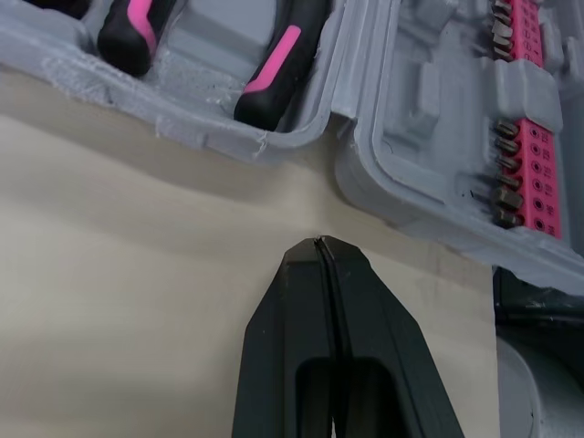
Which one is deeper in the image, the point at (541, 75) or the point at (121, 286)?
the point at (541, 75)

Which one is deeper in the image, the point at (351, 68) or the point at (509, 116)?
the point at (509, 116)

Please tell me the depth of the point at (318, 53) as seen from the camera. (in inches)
roughly 3.9 inches

